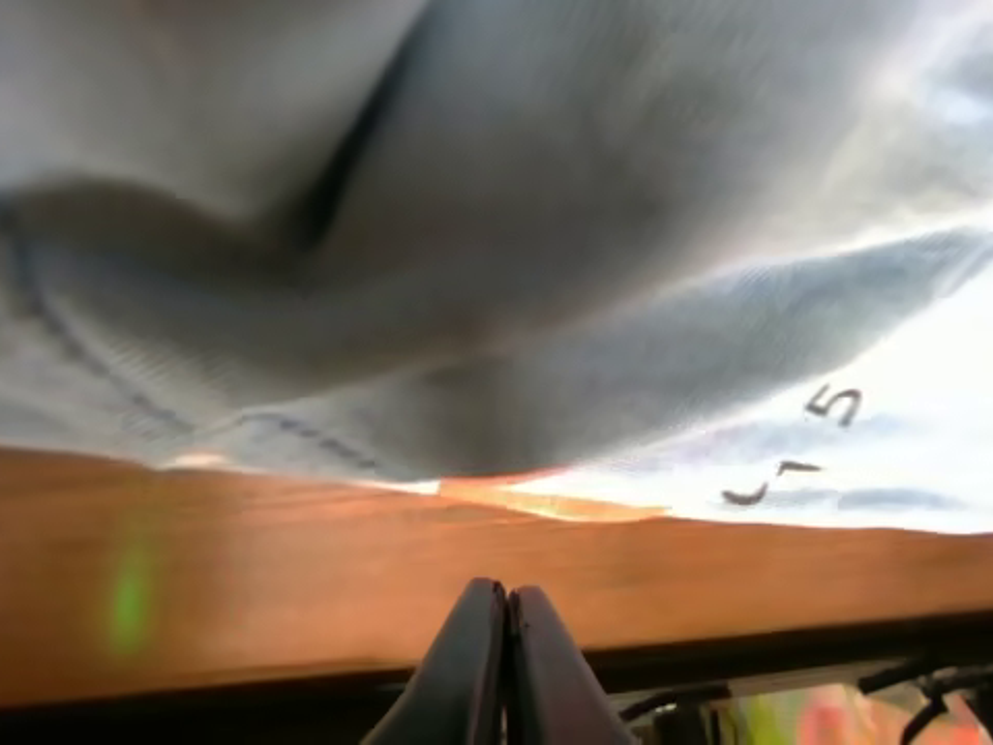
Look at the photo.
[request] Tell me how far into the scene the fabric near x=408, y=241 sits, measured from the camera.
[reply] Around 7.3 centimeters
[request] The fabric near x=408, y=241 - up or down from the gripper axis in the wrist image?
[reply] Up
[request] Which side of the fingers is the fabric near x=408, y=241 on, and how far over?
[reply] Left by 1.0 centimeters
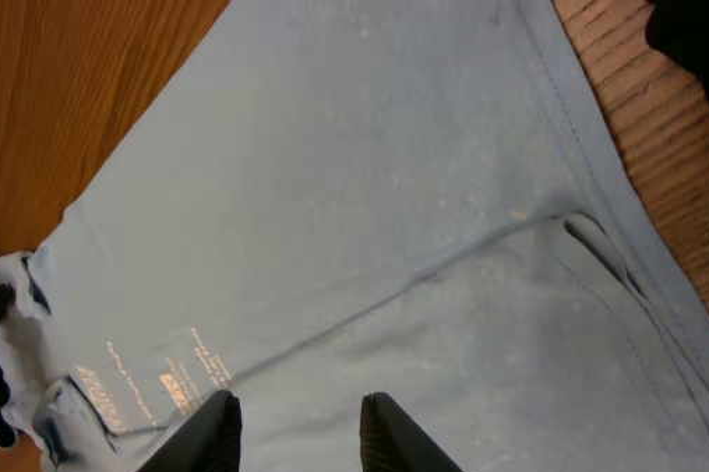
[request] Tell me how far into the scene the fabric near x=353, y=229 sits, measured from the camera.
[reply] Around 21.9 centimeters
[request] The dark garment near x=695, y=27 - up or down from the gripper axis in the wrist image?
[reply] Up
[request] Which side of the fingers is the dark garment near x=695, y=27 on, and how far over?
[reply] Right by 10.0 centimeters
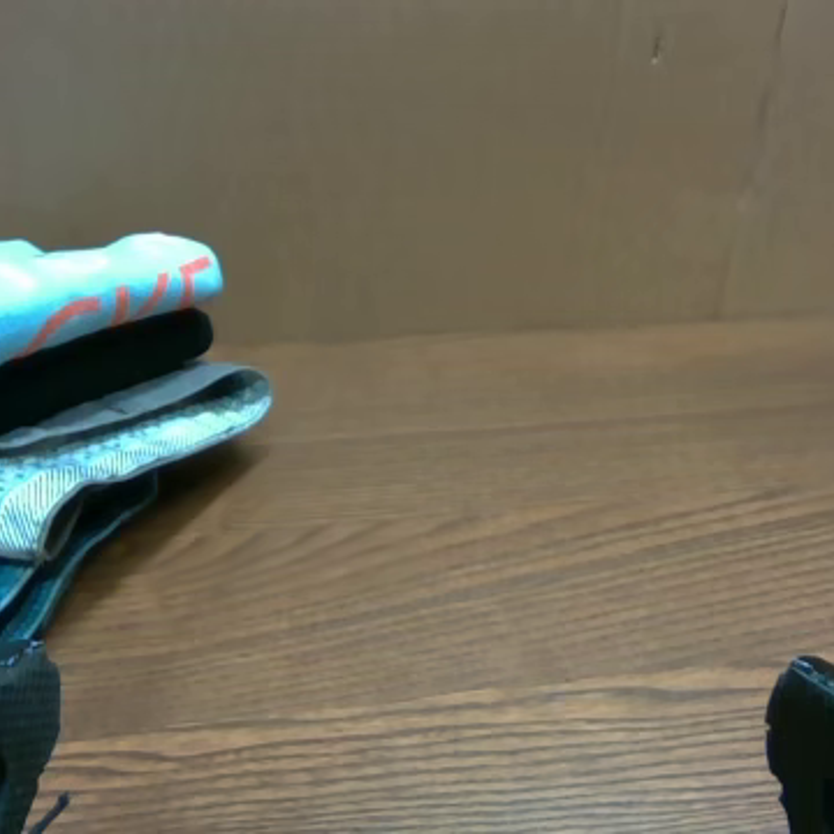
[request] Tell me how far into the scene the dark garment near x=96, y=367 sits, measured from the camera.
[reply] Around 36.4 centimeters
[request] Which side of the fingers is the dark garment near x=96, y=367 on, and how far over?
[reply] Left by 15.7 centimeters
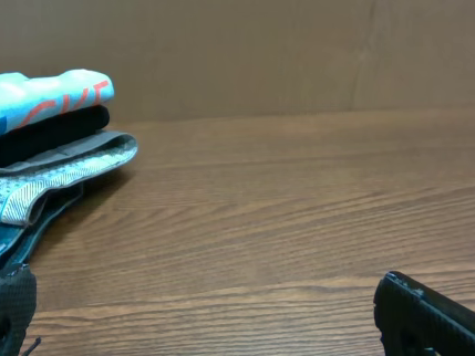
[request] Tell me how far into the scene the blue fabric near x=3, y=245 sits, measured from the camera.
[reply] Around 29.0 centimeters
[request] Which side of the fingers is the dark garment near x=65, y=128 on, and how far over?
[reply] Left by 15.0 centimeters
